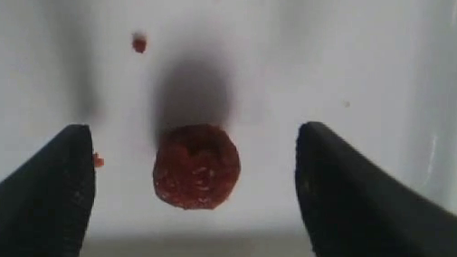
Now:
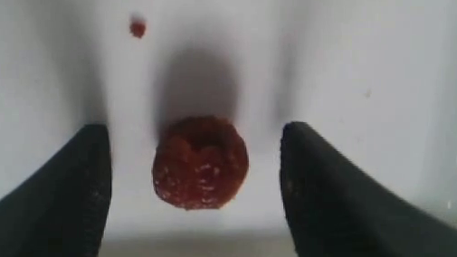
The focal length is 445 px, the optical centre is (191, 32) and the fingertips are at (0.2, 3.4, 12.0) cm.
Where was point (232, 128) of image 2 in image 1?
[224, 134]
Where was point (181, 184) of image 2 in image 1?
[179, 185]
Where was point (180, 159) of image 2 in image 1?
[179, 162]
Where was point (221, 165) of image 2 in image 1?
[215, 167]
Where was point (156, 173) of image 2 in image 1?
[156, 175]
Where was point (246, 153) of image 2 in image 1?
[238, 157]
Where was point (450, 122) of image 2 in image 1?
[420, 127]
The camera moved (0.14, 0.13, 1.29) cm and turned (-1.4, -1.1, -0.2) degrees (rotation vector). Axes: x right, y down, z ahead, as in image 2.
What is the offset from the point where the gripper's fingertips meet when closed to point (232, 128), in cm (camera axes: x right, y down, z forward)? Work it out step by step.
Same point in image 1: (224, 134)
Lens distortion: small
With the camera's turn undone = (224, 134) rotated by (1.4, 1.1, 0.2) degrees = (232, 123)
Shift in y = 123 - 128 = -5 px, too small to triangulate
Depth ≈ 11.8 cm
Right of the camera = (x - centre x) · depth / focal length = (232 - 191) · 11.8 / 445 = 1.1 cm
Down from the camera = (y - centre y) · depth / focal length = (128 - 32) · 11.8 / 445 = 2.5 cm
Offset = (right, down, depth) - fingertips = (1.1, 2.5, 11.8) - (0.2, 3.4, 12.0) = (0.9, -0.9, -0.2) cm
Would closing now pinch that exact spot? yes
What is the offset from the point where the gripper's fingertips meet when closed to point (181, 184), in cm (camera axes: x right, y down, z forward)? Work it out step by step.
Same point in image 1: (179, 185)
Lens distortion: small
With the camera's turn undone = (179, 185) rotated by (1.4, 1.1, 0.2) degrees = (187, 173)
Shift in y = 173 - 184 = -11 px
Pixels from centre = 173 - 32 = 141 px
Depth = (focal length · move down - pixels from centre · move ahead) / shift = (445 · 0.13 - 141 · 1.29) / (-11) = (57.85 - 181.89) / (-11) = -124.04 / (-11) = 11.3 cm
Right of the camera = (x - centre x) · depth / focal length = (181 - 191) · 11.3 / 445 = -0.3 cm
Down from the camera = (y - centre y) · depth / focal length = (184 - 32) · 11.3 / 445 = 3.9 cm
Offset = (right, down, depth) - fingertips = (-0.3, 3.9, 11.3) - (0.2, 3.4, 12.0) = (-0.5, 0.5, -0.7) cm
Would closing now pinch that exact spot? yes
